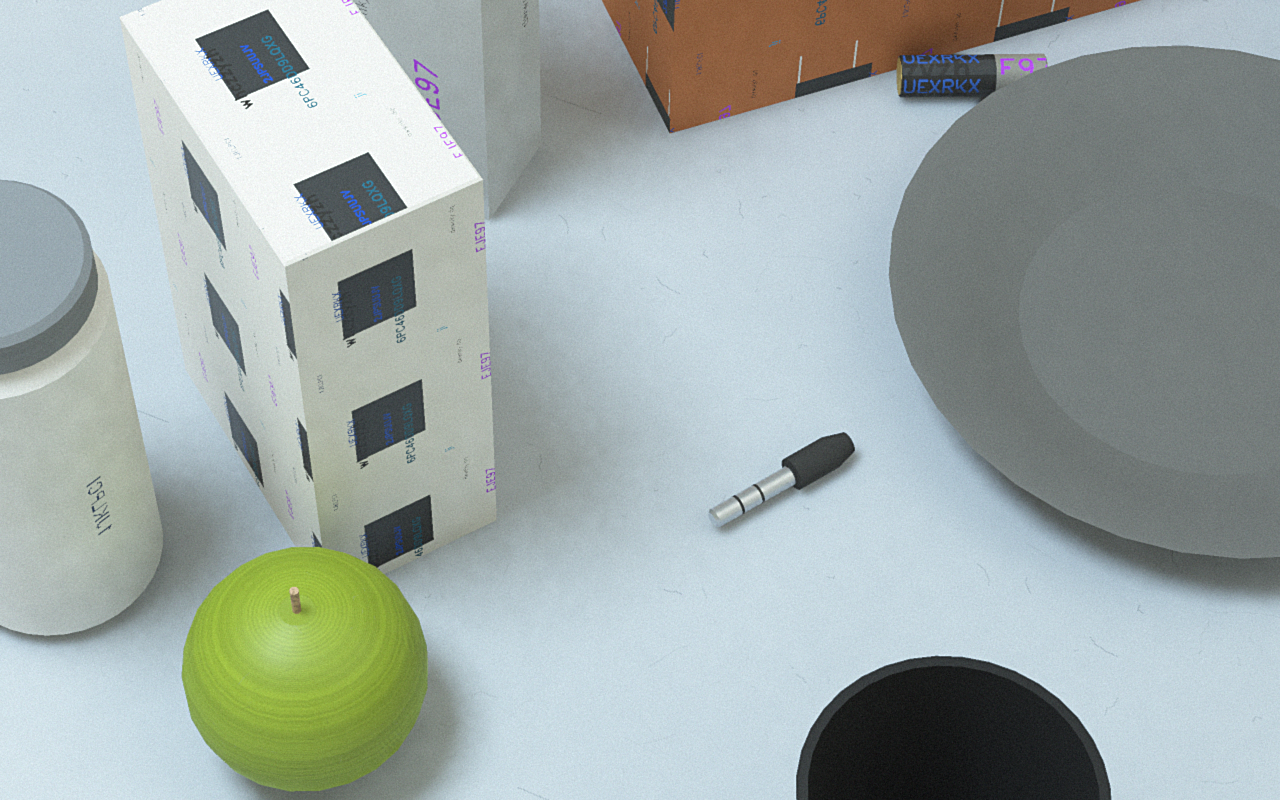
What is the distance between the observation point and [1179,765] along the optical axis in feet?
2.76

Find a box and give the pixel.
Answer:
[322,268]

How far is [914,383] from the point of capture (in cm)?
91.9

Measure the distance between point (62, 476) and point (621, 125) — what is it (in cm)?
26.7

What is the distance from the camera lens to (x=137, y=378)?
0.92 meters

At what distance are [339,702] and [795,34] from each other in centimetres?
29.8

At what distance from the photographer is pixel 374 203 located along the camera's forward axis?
746mm

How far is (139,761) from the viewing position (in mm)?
836

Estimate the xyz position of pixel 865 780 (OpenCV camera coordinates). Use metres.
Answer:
(0.061, 0.103, 0.779)

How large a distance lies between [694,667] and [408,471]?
0.10 metres

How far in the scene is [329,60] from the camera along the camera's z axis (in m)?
0.77

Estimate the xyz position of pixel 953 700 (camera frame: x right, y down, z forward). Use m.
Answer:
(0.083, 0.079, 0.762)

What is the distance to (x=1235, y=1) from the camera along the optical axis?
3.338 ft

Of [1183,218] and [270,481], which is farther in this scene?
[1183,218]

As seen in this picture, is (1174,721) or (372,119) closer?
(372,119)

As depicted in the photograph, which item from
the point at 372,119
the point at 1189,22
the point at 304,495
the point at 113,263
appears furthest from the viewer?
the point at 1189,22

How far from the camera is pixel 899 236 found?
92.2 cm

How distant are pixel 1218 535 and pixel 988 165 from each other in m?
0.16
